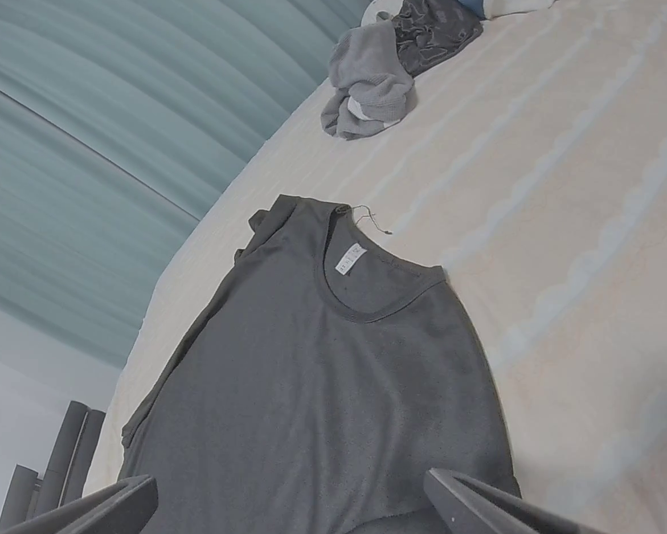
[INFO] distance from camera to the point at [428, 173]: 29.6 cm.
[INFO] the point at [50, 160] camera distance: 116.7 cm.
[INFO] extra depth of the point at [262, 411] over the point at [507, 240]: 5.6 cm.
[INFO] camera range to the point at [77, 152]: 120.9 cm.
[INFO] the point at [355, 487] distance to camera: 14.8 cm.
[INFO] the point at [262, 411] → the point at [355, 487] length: 13.0 cm.
